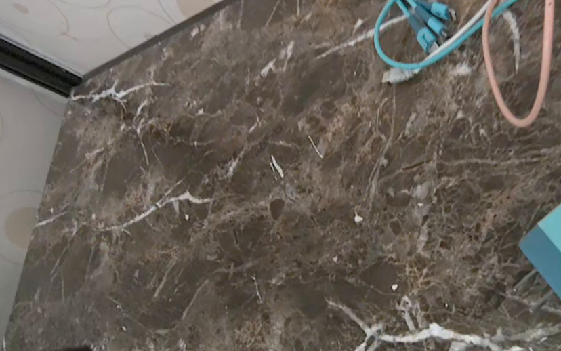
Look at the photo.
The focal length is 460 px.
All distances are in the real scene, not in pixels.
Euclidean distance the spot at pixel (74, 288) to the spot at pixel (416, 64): 47 cm
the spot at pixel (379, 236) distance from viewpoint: 29 cm
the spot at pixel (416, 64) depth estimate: 31 cm
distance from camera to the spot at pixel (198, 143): 49 cm
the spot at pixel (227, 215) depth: 42 cm
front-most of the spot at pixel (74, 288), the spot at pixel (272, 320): The spot at pixel (272, 320)
